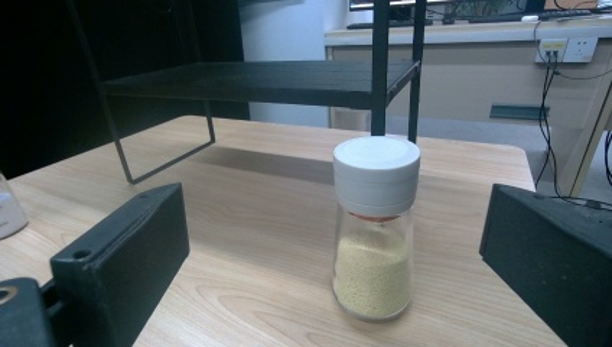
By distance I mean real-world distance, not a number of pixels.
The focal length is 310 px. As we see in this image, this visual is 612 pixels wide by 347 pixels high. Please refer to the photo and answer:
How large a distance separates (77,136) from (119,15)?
564mm

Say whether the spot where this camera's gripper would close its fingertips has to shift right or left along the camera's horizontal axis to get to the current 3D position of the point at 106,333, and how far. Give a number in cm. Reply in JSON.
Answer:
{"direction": "left", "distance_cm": 4.8}

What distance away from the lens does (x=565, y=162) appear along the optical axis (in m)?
1.689

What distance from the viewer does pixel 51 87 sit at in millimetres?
1071

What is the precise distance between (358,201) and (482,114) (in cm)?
180.4

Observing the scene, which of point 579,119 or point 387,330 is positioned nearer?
point 387,330

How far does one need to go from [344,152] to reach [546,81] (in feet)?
6.025

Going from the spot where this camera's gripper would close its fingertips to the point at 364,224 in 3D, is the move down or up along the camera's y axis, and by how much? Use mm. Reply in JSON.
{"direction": "down", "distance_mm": 31}

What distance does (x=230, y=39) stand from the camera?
1600 mm

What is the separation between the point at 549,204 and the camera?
75mm

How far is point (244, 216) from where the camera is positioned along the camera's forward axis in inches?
17.13

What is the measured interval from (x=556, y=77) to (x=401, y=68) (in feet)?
5.442

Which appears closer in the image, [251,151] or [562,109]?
[251,151]

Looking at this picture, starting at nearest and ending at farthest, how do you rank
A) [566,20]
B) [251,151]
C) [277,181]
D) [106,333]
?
[106,333] < [277,181] < [251,151] < [566,20]

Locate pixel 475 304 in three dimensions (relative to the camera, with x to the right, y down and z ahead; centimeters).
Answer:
(15.3, 11.7, 28.0)

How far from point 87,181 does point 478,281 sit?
0.617 m

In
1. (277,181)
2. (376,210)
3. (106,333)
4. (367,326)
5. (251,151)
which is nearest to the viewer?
(106,333)

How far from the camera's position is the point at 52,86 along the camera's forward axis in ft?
3.531

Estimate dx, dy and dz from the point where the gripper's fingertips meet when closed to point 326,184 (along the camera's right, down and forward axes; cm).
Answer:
(2.6, 1.1, 39.9)

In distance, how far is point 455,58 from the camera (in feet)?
5.397

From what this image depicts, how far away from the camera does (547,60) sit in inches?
60.01

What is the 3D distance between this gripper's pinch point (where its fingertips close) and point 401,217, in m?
0.132

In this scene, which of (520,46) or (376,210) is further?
(520,46)

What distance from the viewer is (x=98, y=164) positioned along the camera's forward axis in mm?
631

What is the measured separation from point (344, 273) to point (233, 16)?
1621 millimetres

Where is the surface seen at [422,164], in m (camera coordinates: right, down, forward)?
(0.209, -0.017, 0.562)

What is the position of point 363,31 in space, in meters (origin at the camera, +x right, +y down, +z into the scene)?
(0.299, -0.737, 1.625)
